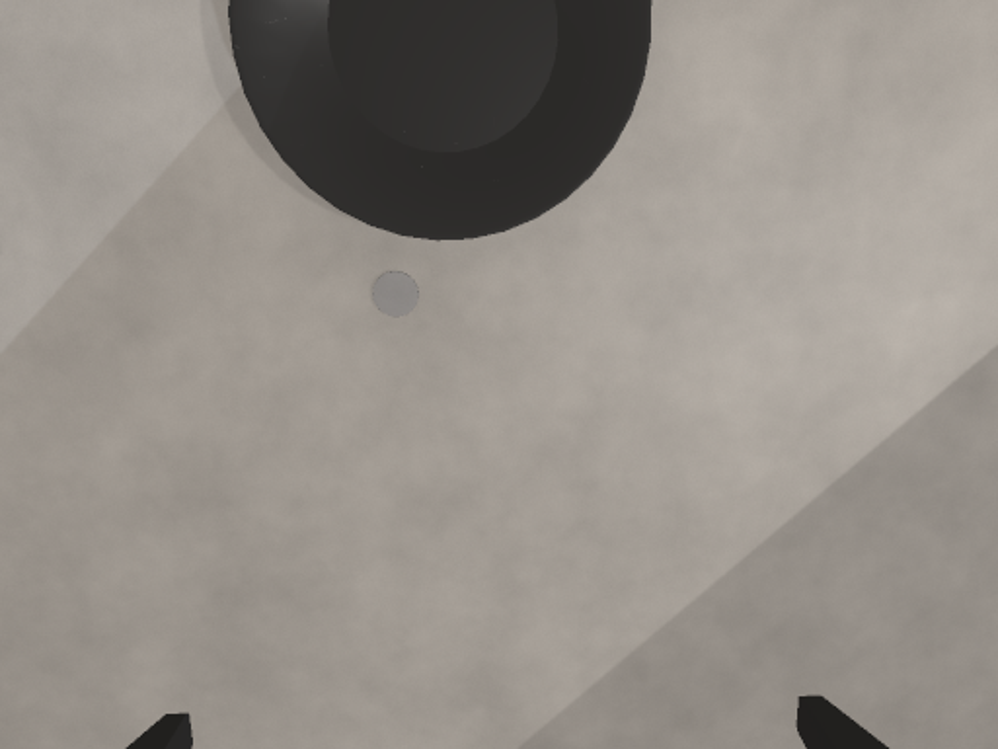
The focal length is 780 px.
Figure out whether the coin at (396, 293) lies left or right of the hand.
left
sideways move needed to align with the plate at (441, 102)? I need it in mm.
22mm left
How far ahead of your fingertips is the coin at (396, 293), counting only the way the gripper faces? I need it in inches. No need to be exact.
approximately 11in
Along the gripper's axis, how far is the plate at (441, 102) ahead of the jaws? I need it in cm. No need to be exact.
approximately 28cm
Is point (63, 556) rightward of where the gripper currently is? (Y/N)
N
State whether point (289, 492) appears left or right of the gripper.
left
